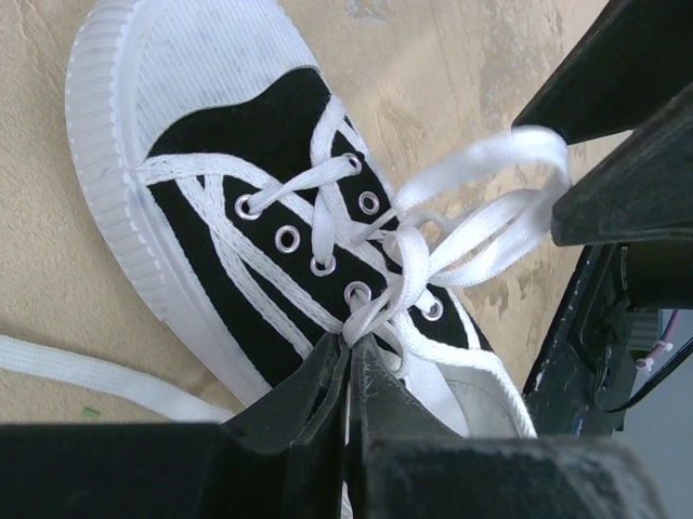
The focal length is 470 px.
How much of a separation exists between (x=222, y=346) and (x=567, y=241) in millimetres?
108

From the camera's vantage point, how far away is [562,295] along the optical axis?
34.5 centimetres

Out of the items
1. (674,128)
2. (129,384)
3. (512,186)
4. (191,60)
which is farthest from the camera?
(512,186)

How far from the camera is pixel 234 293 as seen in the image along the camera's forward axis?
14.6 centimetres

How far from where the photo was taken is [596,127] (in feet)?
0.51

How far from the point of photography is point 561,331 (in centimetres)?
33.6

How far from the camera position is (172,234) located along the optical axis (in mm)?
141

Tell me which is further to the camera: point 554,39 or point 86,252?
point 554,39

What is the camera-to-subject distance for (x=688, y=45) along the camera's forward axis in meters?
0.14

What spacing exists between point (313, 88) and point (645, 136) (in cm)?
10.7

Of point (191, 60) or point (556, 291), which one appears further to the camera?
point (556, 291)

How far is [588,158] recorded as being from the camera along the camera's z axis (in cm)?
38.1

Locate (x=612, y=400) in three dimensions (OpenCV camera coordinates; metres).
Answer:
(0.218, 0.116, 0.364)

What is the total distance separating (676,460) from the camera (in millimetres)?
448

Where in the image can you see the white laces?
[418,254]

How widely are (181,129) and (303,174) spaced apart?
3.9cm

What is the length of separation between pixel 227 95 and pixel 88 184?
5.0cm

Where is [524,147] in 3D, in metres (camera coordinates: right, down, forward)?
(0.046, -0.029, 0.118)
